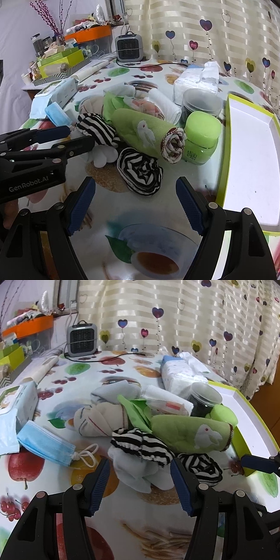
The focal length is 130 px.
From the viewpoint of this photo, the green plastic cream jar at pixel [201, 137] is 0.146 m away.
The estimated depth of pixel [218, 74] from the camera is 0.202 m.
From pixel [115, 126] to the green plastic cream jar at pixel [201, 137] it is 0.120 m.
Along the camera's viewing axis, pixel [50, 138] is 0.157 m out.
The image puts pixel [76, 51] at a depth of 0.555 m.
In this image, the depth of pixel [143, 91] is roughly 0.328 m.
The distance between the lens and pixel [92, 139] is 0.146 m.
